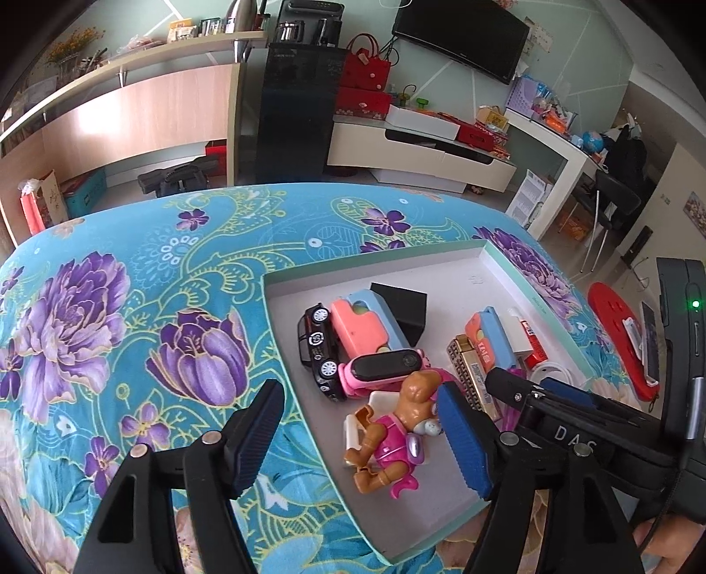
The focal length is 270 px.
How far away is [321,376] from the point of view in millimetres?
168

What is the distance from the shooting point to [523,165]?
1761 millimetres

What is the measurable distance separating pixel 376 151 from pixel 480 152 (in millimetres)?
714

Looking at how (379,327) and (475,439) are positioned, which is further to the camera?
(379,327)

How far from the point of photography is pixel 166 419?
0.489ft

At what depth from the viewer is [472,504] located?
151mm

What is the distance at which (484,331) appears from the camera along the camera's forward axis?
21.9 cm

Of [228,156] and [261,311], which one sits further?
[228,156]

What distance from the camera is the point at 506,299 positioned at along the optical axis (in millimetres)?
305

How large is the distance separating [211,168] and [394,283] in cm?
114.6

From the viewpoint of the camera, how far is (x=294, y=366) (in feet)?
0.66

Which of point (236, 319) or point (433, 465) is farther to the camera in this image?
point (236, 319)

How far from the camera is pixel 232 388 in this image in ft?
0.59

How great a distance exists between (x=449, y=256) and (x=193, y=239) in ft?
0.99

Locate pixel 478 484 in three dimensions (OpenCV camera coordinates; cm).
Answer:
(3.5, 5.0, 6.1)

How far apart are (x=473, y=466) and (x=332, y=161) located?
1365mm

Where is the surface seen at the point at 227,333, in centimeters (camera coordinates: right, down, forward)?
(-11.0, 1.8, 20.8)

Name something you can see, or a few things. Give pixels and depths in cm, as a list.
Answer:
- black toy car (320, 349): 18.0 cm
